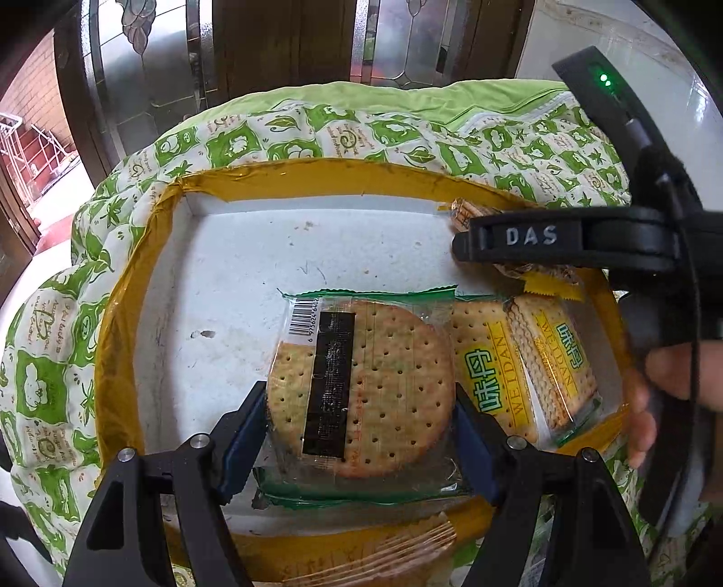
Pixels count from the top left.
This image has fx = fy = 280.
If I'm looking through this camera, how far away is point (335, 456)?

I'd estimate 8.5 cm.

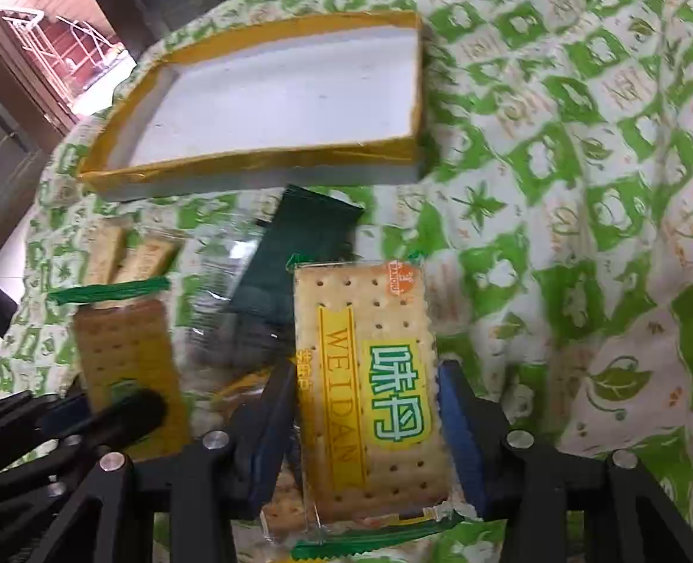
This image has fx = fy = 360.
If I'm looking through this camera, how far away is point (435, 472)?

I'd estimate 10.0 cm.

